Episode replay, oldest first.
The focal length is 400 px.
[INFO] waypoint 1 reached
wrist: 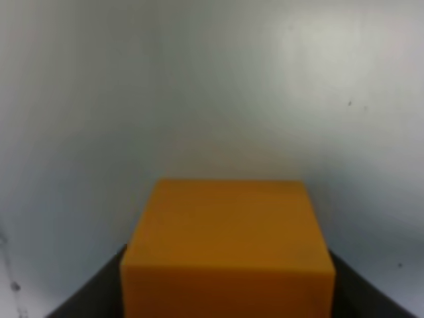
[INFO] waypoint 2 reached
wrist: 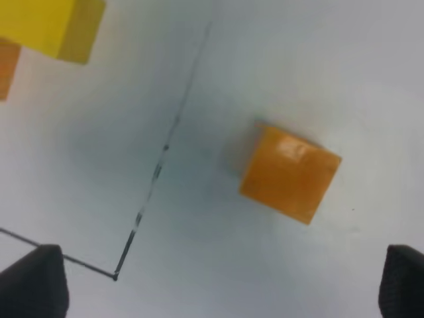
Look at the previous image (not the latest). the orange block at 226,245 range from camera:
7.9 cm.
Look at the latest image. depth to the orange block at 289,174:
20.3 cm.
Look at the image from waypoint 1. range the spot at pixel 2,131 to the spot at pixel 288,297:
8.4 cm.
